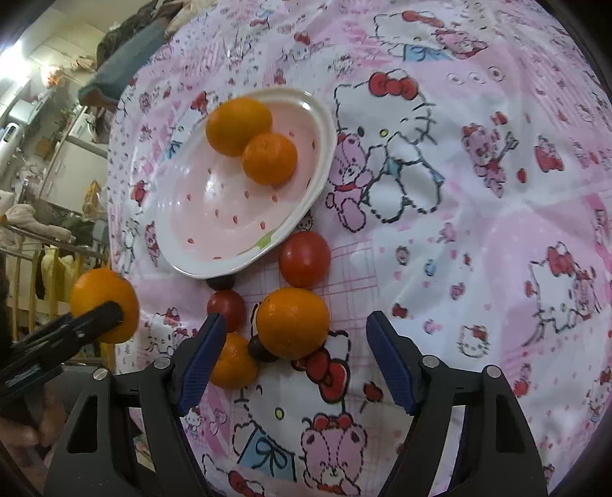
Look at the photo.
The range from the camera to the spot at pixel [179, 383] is 2.5 in.
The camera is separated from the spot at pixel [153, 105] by 13.3 in.
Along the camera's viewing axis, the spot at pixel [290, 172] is 6.9 in out.
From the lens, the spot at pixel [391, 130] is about 5.5 in away.
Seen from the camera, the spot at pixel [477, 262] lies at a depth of 4.1 in.
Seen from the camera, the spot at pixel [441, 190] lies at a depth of 4.6 in.
